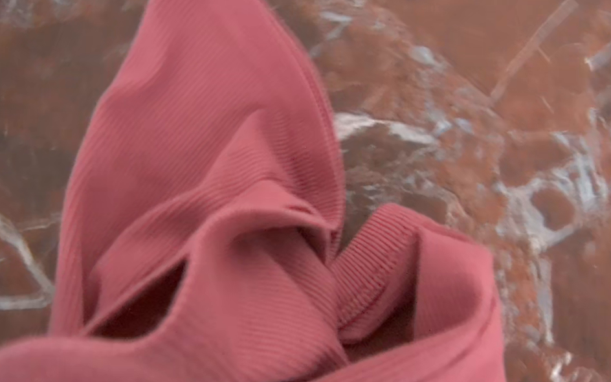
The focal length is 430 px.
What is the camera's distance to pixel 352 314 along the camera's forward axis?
150 mm

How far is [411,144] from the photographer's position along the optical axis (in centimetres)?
18.2

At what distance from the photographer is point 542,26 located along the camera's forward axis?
192 mm

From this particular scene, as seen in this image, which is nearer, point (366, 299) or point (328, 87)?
point (366, 299)

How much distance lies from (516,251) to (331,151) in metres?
0.09

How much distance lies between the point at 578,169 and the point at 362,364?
0.14 meters

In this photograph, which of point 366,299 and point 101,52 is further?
point 101,52

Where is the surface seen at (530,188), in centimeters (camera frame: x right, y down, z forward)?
(9.4, -0.1, 17.9)

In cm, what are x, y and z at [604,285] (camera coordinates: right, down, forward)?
(12.3, 3.7, 17.2)

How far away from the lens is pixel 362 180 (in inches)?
7.04

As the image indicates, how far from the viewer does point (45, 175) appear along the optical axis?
178mm

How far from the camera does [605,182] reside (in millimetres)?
180

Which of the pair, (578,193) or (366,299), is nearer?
(366,299)

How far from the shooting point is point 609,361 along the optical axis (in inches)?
6.58

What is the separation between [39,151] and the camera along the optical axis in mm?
179

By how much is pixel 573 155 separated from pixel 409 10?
9.0 cm

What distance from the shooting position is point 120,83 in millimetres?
169

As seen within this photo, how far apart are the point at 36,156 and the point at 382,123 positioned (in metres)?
0.14

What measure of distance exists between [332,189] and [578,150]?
4.24 inches

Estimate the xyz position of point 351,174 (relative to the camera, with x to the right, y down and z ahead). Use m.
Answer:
(0.019, -0.006, 0.179)

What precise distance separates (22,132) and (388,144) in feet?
0.49
